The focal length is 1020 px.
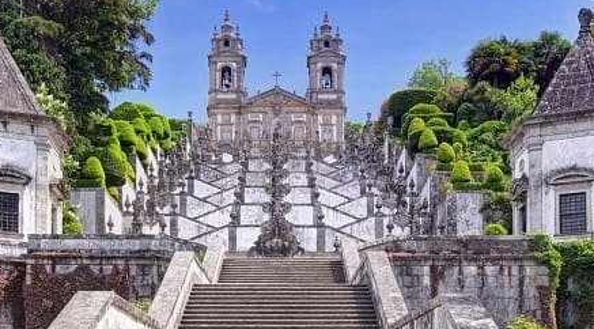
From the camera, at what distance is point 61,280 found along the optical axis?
79.6ft

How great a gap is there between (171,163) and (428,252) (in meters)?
35.4

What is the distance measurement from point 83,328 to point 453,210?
29054 mm

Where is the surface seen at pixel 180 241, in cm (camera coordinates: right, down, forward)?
(-284, 186, 2462)

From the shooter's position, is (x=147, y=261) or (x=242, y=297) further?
(x=147, y=261)

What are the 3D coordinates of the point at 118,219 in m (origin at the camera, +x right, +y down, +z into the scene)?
(-7.29, 2.25, 41.52)

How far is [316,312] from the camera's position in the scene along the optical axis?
18068 millimetres

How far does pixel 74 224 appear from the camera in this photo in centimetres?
3178

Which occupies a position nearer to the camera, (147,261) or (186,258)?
(186,258)

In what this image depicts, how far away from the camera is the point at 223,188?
178ft

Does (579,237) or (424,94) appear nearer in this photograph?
(579,237)

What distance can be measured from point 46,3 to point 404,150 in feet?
87.5

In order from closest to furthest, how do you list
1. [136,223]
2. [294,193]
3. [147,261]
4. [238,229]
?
[147,261], [136,223], [238,229], [294,193]

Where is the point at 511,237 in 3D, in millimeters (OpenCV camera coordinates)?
(5136, 1743, 24483)

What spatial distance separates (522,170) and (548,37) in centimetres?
3354

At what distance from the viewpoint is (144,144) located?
53.4m

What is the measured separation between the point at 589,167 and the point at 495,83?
34352 mm

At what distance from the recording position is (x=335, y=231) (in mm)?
38793

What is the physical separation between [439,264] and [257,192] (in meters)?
28.9

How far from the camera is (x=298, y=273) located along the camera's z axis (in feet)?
77.5

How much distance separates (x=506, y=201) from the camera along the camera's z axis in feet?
119

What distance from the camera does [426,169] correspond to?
4899cm

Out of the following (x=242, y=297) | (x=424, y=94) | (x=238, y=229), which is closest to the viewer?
(x=242, y=297)
